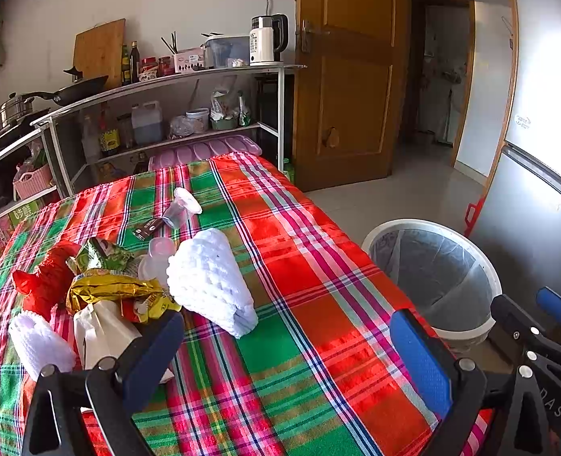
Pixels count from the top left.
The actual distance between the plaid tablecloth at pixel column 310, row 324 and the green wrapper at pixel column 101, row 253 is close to 21 centimetres.
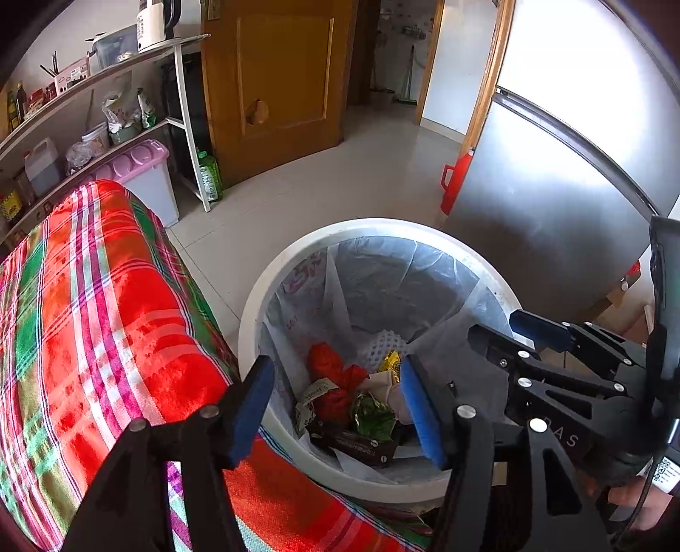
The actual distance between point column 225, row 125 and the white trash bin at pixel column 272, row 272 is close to 101 centimetres.
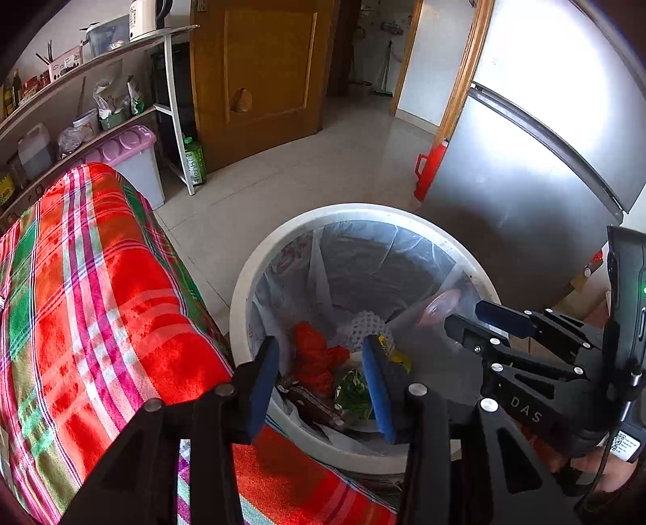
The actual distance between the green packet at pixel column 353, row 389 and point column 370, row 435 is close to 6 centimetres.
